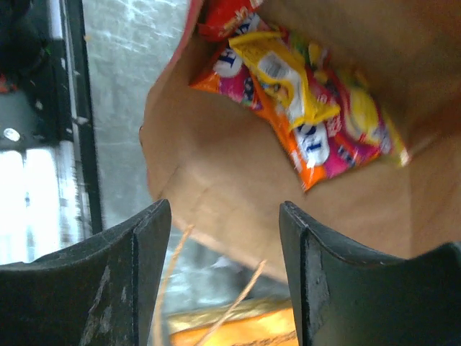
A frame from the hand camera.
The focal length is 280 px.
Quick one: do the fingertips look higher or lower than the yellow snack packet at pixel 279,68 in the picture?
Lower.
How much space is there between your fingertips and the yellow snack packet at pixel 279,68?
Roughly 170 mm.
